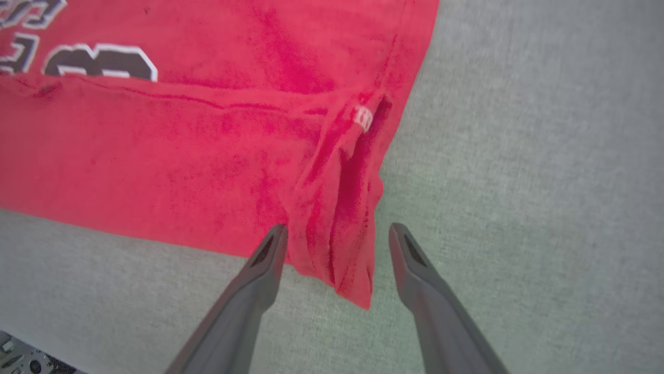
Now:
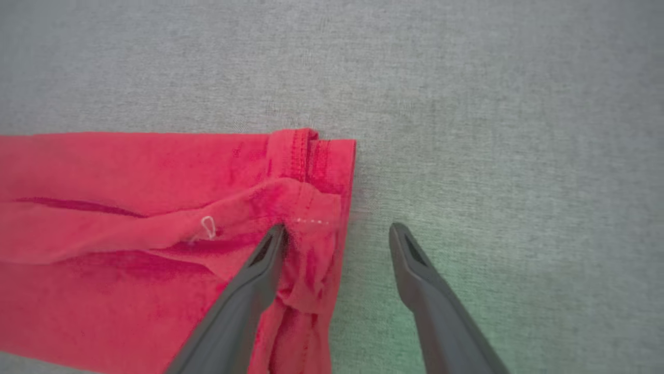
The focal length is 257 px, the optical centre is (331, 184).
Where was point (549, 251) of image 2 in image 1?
[587, 171]
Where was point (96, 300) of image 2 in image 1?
[159, 175]
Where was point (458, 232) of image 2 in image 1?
[515, 146]
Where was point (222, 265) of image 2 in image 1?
[294, 150]
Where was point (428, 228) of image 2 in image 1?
[488, 139]
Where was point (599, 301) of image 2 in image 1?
[618, 217]
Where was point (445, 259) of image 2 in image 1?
[499, 168]
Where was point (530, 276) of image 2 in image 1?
[568, 190]
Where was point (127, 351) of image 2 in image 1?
[193, 223]
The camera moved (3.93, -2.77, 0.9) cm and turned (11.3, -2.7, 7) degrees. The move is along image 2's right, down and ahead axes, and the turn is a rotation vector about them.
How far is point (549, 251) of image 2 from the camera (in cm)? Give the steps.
In image 1: (587, 171)
Lens distortion: too large to triangulate
Depth: about 11.1 cm
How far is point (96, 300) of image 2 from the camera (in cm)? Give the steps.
In image 1: (159, 175)
Lens distortion: too large to triangulate
Depth: about 13.0 cm
